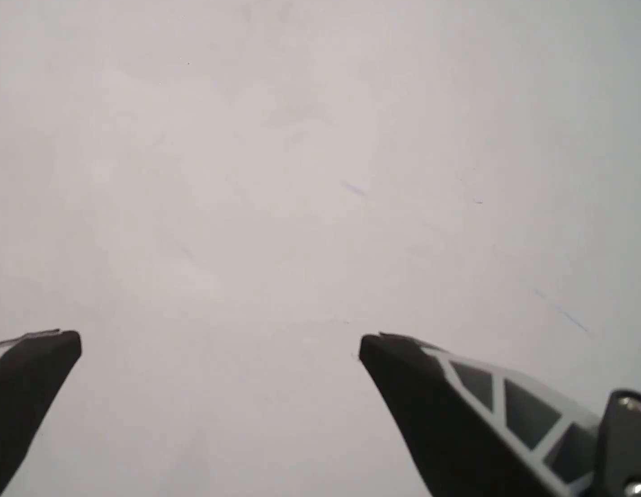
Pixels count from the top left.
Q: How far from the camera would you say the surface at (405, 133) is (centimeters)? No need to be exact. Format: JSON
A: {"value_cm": 21}
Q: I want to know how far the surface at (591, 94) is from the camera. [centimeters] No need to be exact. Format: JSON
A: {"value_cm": 23}
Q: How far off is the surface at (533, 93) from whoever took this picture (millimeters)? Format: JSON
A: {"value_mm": 224}
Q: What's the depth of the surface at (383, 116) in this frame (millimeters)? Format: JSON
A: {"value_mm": 211}
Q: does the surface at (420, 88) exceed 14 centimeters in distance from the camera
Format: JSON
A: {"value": true}
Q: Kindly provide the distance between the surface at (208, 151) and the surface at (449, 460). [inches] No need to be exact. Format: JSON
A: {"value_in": 6}
